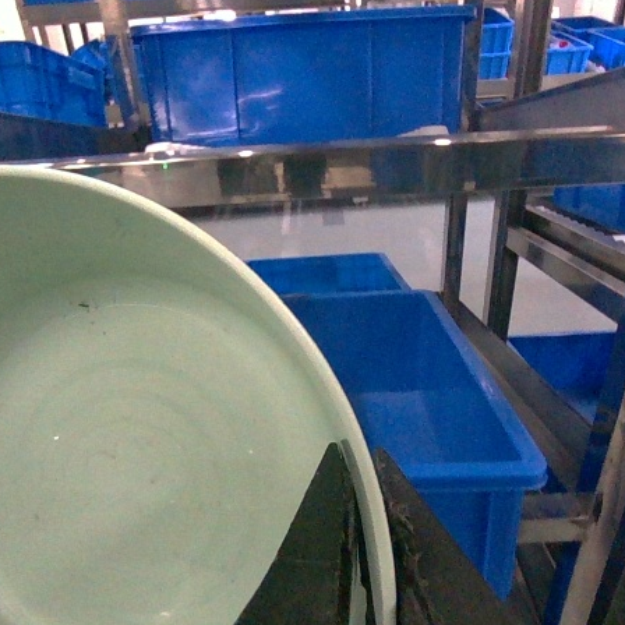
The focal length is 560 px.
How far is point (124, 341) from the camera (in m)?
0.115
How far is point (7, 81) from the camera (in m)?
0.835
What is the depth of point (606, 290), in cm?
79.9
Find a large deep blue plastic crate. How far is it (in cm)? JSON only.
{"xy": [360, 73], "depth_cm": 81.2}
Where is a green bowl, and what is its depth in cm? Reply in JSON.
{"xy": [94, 417], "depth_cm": 11.9}
